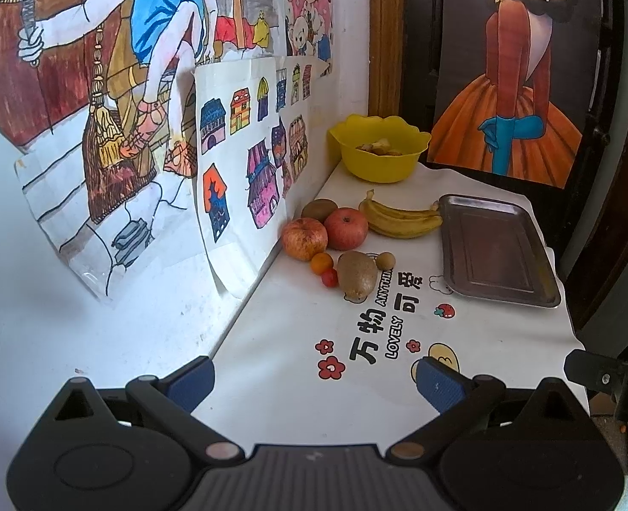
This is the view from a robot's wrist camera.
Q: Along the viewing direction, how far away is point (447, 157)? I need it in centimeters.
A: Somewhere near 98.0 cm.
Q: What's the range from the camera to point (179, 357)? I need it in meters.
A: Its depth is about 0.295 m.
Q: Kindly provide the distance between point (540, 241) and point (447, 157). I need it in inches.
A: Roughly 22.8 in.
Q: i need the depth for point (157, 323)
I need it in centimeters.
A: It's about 25.7 cm away.
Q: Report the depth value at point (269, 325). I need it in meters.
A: Looks like 0.394 m.
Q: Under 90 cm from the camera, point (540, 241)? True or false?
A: True
